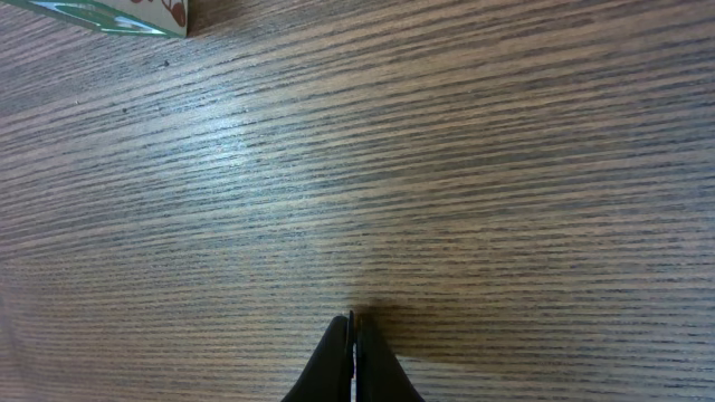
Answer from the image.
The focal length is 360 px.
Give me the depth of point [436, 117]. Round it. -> 9 cm.
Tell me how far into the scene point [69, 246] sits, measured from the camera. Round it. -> 12 cm.
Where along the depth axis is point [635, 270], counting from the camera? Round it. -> 8 cm.
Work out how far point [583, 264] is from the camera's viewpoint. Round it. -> 8 cm.
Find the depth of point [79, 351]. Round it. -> 13 cm.
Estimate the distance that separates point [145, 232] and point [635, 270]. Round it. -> 13 cm.
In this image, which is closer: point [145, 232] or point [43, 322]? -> Point [145, 232].
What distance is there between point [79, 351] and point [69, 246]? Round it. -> 4 cm.
